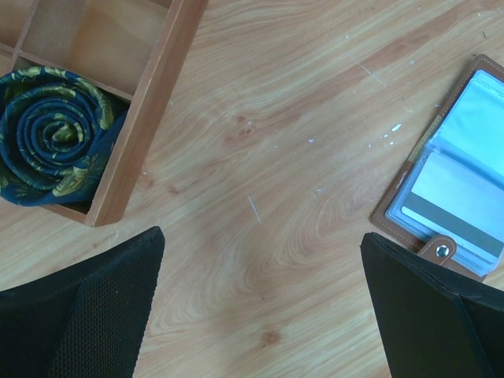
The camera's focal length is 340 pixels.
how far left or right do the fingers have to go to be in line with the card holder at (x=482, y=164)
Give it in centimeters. Probably 16.9cm right.
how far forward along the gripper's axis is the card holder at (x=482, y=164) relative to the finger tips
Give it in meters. 0.107m or so.
